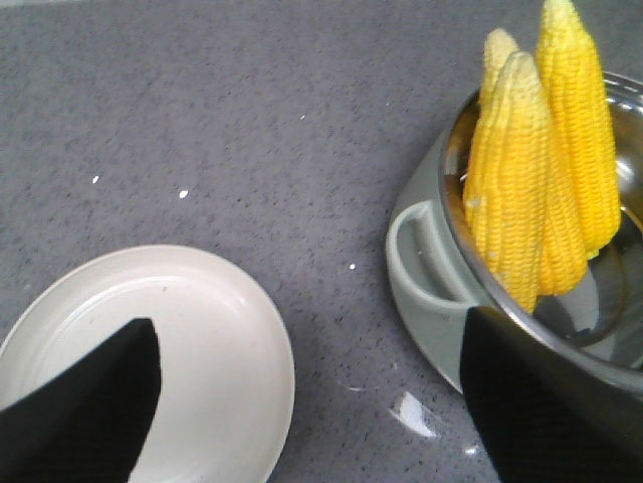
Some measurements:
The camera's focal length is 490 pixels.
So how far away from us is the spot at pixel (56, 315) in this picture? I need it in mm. approximately 356 millimeters
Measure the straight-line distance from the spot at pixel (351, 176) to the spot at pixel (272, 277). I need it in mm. approximately 128 millimeters
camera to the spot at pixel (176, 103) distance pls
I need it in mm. approximately 489 millimeters
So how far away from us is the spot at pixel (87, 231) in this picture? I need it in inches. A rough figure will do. approximately 16 inches
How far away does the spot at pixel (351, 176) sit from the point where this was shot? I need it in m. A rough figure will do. approximately 0.47 meters
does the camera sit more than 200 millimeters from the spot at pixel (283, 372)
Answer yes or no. yes
